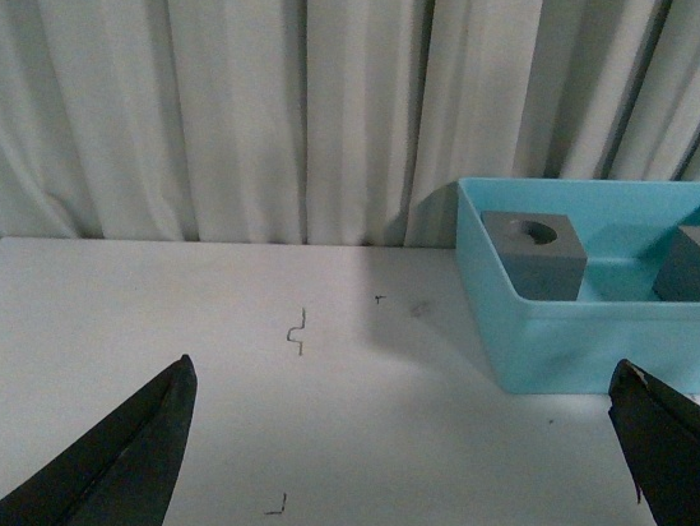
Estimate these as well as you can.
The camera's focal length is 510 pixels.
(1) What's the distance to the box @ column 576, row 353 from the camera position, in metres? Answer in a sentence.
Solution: The z-distance from the camera to the box @ column 576, row 353 is 0.401 m.
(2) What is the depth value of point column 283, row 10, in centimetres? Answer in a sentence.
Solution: The depth of point column 283, row 10 is 47.5 cm.
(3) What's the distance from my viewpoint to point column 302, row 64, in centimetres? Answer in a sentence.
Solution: The camera sees point column 302, row 64 at a depth of 50.6 cm.
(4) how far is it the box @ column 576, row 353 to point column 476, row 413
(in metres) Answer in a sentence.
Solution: The distance of the box @ column 576, row 353 from point column 476, row 413 is about 0.093 m.
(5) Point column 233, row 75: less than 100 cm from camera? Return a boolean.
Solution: true
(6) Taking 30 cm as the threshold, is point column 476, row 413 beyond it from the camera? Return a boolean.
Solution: true
